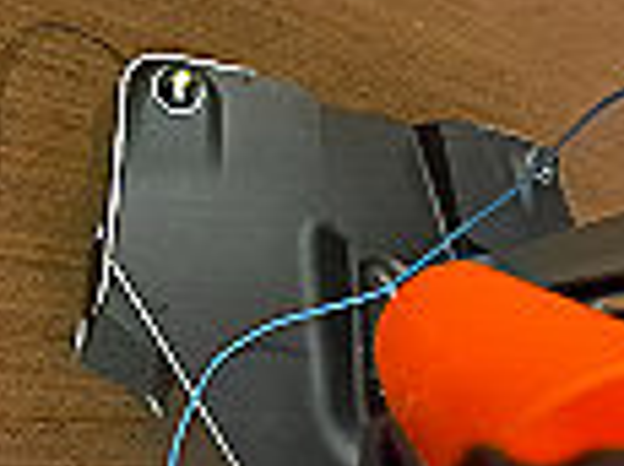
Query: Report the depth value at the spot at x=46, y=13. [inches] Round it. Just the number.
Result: 28
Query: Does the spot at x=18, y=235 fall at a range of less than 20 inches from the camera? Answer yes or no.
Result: no
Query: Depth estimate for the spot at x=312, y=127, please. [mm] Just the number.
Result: 584
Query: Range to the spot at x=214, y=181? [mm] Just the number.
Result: 501
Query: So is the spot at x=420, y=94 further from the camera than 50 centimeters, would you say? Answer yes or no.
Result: yes
